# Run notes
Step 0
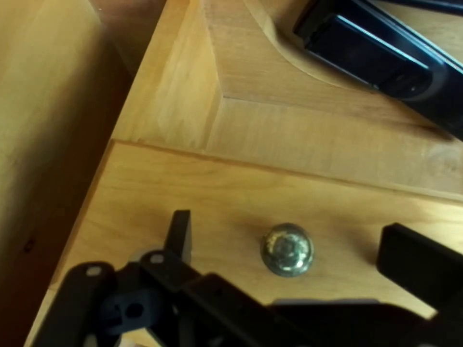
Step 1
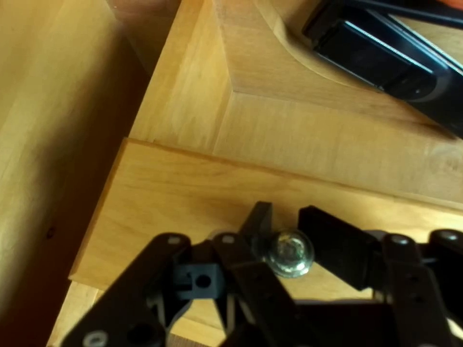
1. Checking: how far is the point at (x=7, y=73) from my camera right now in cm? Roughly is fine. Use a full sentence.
Along the camera's viewing axis, the point at (x=7, y=73) is 23 centimeters out.
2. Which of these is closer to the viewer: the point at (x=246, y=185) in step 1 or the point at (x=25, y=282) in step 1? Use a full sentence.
Out of the point at (x=246, y=185) in step 1 and the point at (x=25, y=282) in step 1, closest to the camera is the point at (x=246, y=185) in step 1.
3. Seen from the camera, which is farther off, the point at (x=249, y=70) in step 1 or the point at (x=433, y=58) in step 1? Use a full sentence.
Of the point at (x=249, y=70) in step 1 and the point at (x=433, y=58) in step 1, the one farther from the camera is the point at (x=249, y=70) in step 1.
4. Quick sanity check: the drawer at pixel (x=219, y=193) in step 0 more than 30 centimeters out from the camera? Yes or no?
no
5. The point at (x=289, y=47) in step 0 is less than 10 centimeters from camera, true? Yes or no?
no
